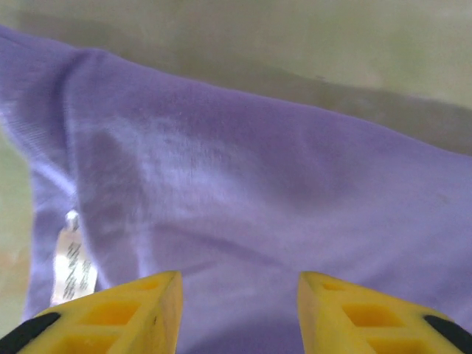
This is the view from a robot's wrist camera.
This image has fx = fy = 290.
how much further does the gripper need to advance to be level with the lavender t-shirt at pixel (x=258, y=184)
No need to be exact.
3 centimetres
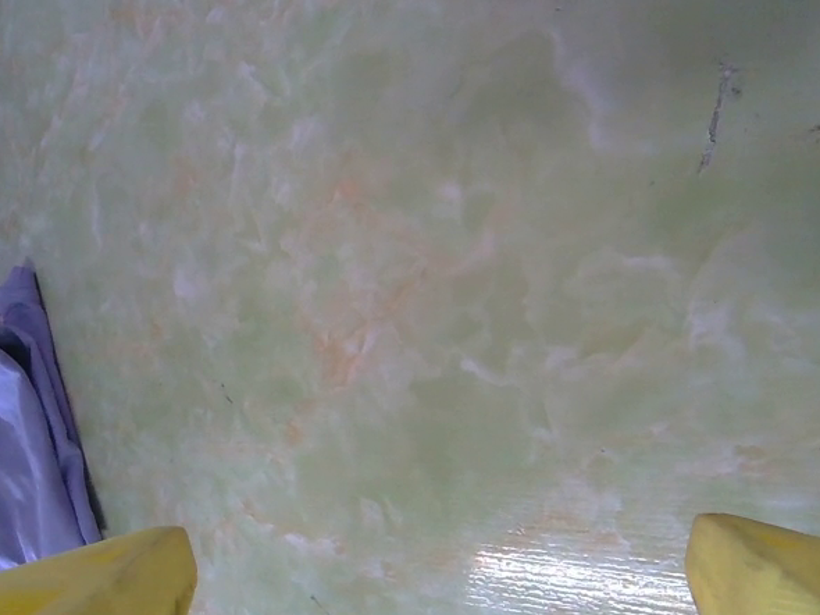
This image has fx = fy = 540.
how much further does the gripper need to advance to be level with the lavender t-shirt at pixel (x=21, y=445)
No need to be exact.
27 centimetres
